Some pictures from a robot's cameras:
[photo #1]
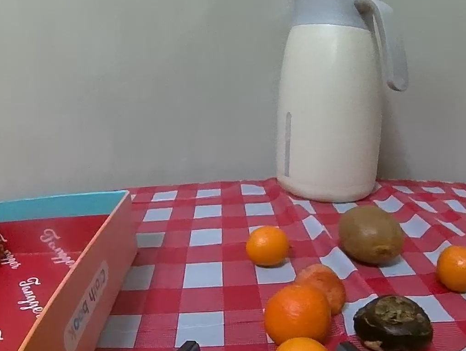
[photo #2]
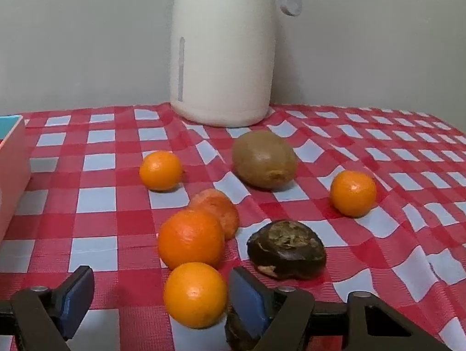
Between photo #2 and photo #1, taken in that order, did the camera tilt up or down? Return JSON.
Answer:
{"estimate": "up"}
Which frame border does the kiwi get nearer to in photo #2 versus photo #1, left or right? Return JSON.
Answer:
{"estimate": "left"}
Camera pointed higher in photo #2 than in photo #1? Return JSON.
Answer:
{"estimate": "no"}
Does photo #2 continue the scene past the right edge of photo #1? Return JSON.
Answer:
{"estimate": "yes"}
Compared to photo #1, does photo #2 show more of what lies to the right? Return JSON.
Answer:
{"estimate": "yes"}
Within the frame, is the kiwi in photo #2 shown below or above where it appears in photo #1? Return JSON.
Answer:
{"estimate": "above"}
